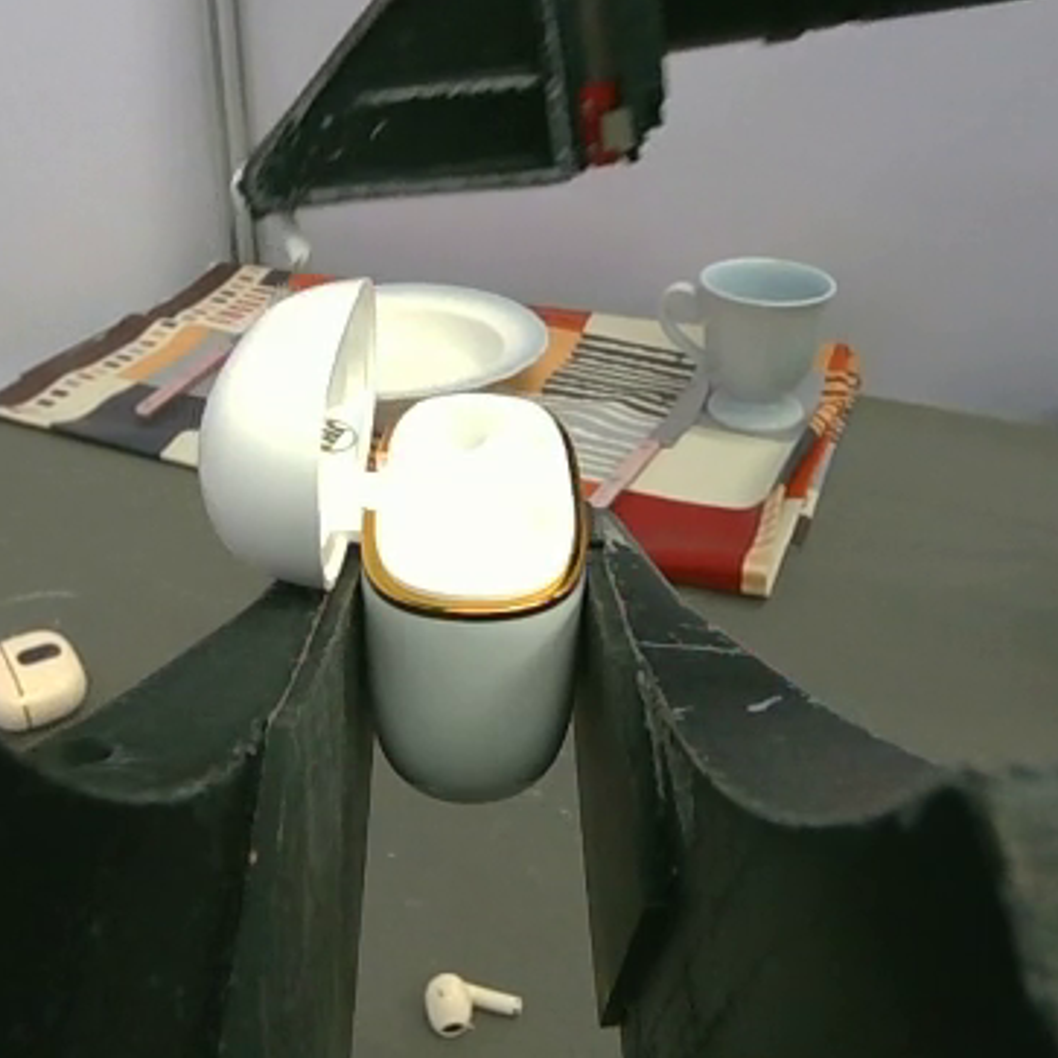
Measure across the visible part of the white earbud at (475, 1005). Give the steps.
Actual size ≈ 3.2 cm
Edge pixels: (426, 1005), (520, 1005)
Size in the image = 520 − 426 = 94 px
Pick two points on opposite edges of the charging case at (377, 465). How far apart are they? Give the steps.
Actual size ≈ 5.2 cm
Edge pixels: (262, 313), (566, 715)
Size in the image = √((566 − 262)² + (715 − 313)²) = 504 px
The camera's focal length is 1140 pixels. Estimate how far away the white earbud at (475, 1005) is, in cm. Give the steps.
Depth = focal length × actual size ÷ size in the image = 1140 × 3.2 ÷ 94 = 38.8 cm
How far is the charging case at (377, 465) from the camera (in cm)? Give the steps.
Depth = focal length × actual size ÷ size in the image = 1140 × 5.2 ÷ 504 = 11.8 cm
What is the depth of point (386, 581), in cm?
11.0
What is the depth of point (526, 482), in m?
0.122
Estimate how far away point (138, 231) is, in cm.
95.3
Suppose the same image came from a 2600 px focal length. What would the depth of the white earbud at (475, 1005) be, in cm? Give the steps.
Depth = focal length × actual size ÷ size in the image = 2600 × 3.2 ÷ 94 = 88.5 cm
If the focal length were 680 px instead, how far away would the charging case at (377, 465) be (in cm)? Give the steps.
Depth = focal length × actual size ÷ size in the image = 680 × 5.2 ÷ 504 = 7.0 cm
